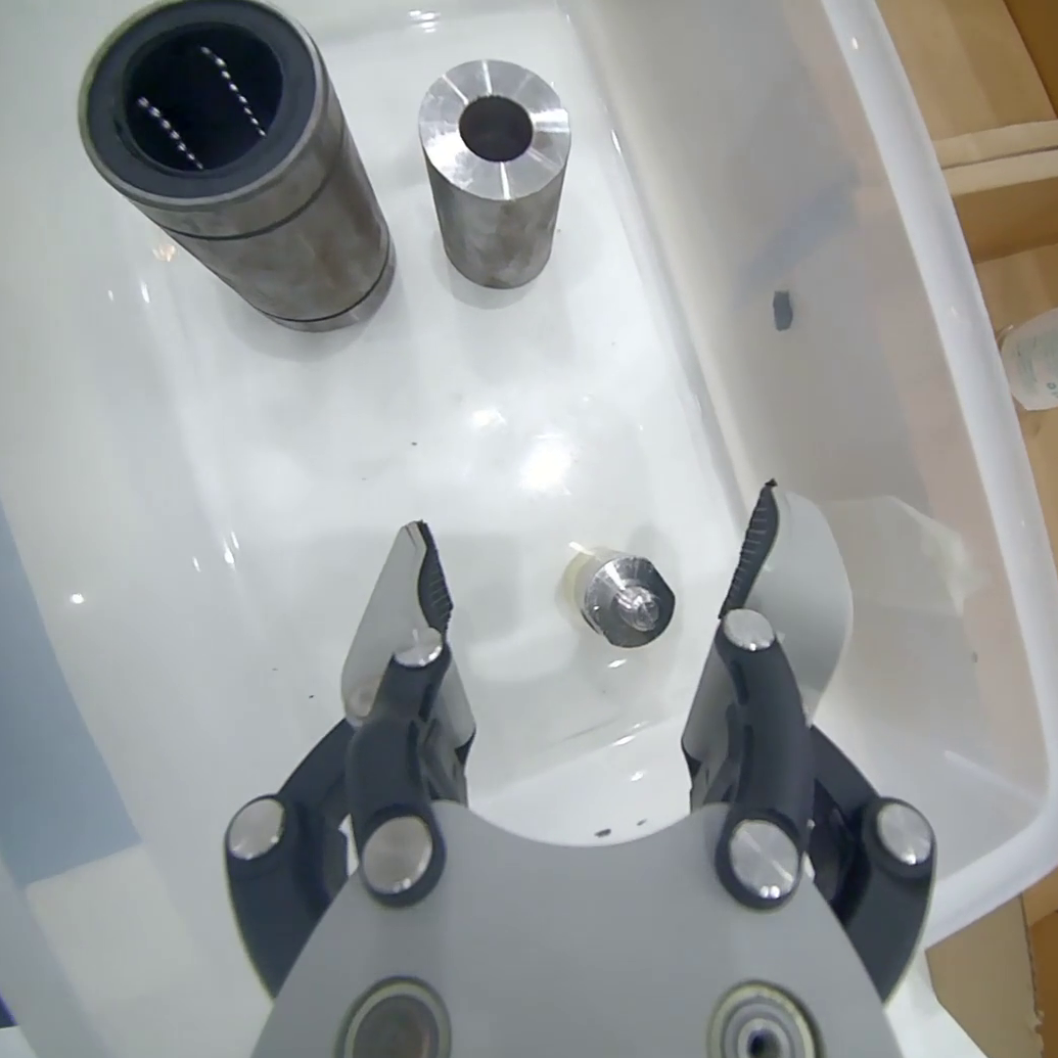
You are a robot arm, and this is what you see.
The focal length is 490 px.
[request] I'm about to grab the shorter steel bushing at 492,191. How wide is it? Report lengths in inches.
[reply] 1.4 inches
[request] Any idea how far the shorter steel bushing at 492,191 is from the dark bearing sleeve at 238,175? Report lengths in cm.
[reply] 5.5 centimetres
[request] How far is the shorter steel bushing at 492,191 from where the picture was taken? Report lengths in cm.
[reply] 12.1 centimetres
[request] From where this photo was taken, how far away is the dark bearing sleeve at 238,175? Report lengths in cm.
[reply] 9.3 centimetres
